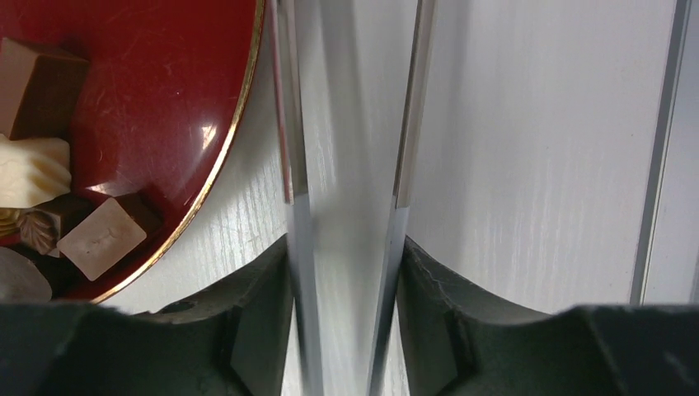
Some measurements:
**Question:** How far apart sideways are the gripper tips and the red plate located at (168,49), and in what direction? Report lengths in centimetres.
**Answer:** 6.7 centimetres to the left

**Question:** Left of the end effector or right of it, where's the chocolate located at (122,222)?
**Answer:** left

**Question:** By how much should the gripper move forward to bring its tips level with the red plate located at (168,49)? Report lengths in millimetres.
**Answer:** 48 millimetres

